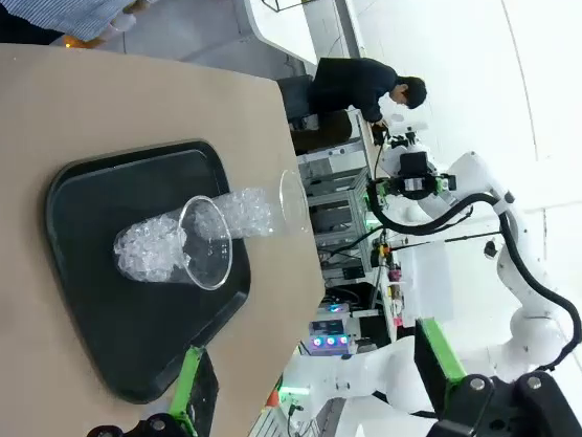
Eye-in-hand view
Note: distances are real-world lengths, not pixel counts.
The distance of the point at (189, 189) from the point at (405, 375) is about 2.1ft.
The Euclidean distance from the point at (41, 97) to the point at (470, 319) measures 15.2ft.
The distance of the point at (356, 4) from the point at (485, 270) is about 10.9ft.
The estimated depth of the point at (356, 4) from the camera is 12.1ft.
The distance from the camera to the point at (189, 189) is 1.7ft.
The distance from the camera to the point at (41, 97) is 1.0ft.
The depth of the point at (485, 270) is 12.7ft.
